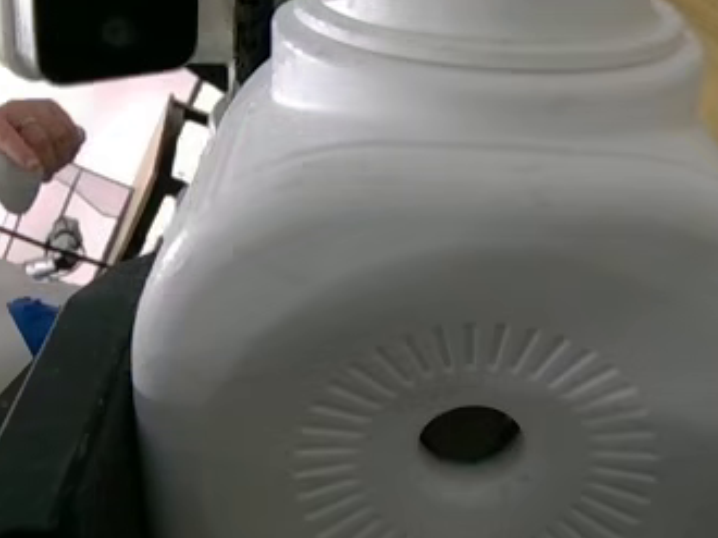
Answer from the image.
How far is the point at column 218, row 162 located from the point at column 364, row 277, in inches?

Looks like 0.7 in.

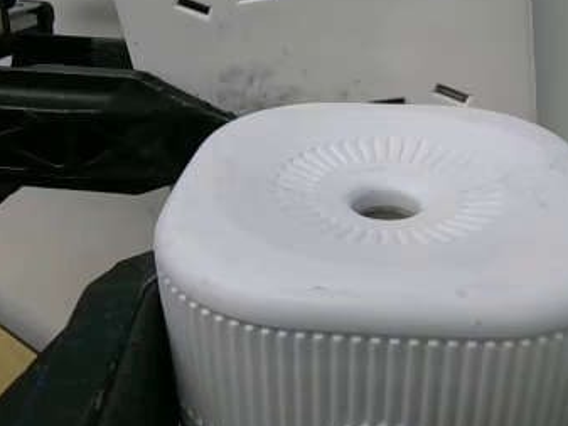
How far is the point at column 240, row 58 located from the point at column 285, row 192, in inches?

Looks like 2.3 in.

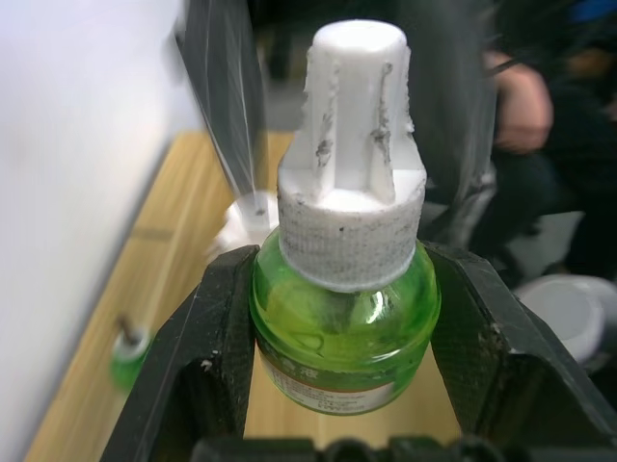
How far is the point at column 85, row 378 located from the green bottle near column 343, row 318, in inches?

Looks like 11.6 in.

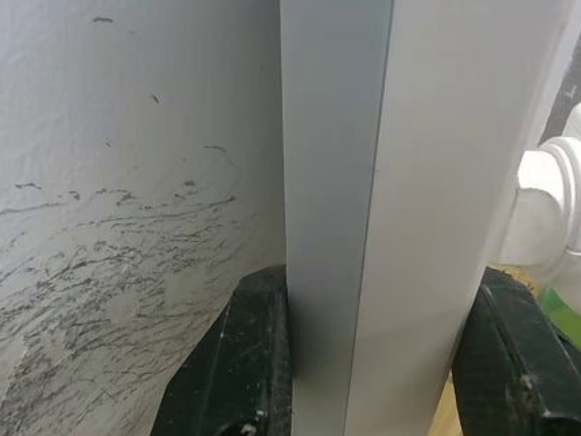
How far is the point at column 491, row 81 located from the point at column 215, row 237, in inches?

Looks like 2.7 in.

